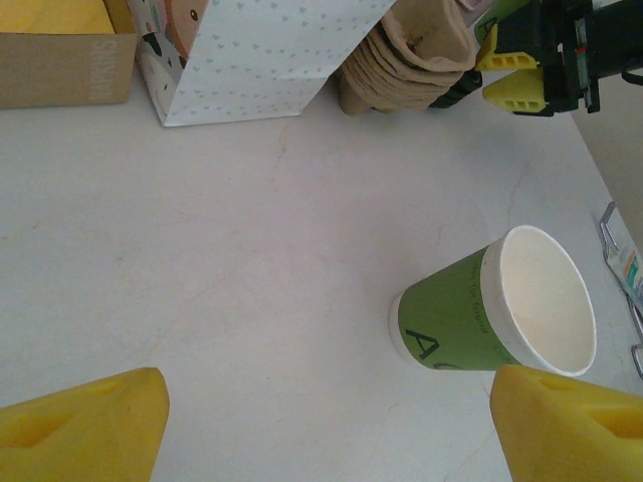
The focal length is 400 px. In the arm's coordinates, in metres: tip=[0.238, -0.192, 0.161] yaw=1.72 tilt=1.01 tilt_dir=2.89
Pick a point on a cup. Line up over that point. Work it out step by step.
Cup: at (480, 311)
Where the gripper would land: (183, 409)
Gap right in the image ≈ 0.132 m
Gap up in the image ≈ 0.048 m
Image right, in the arm's axes = (cos(yaw), sin(yaw)) = (cos(1.72), sin(1.72)) = (-0.149, 0.989)
Image up, in the arm's axes = (-sin(yaw), cos(yaw)) = (-0.989, -0.149)
Move = gap right × image right + gap up × image up = 0.132 × (-0.149, 0.989) + 0.048 × (-0.989, -0.149) = (-0.067, 0.123) m
Target = tip + move = (0.238, -0.192) + (-0.067, 0.123) = (0.171, -0.069) m
Length of the move = √((-0.067)² + 0.123²) = 0.140 m
Lined up before moving (within 0.02 m)? 0.140 ≥ 0.02, so no
